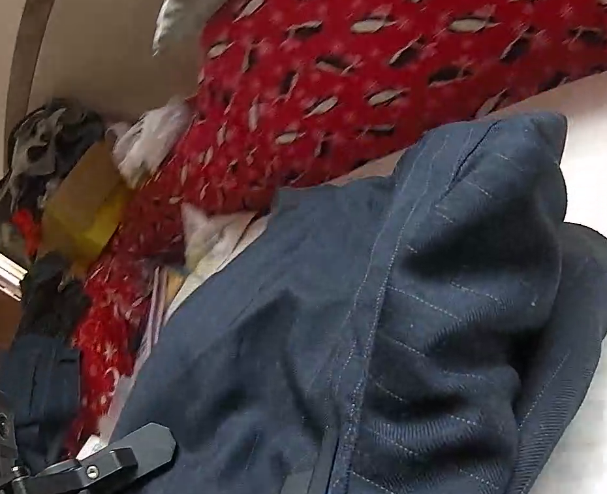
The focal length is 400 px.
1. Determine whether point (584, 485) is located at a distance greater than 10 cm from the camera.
yes
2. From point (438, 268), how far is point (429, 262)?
roughly 0.3 cm
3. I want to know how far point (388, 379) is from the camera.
It's about 8.2 cm away.
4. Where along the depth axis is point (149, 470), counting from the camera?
The depth is 16.8 cm.
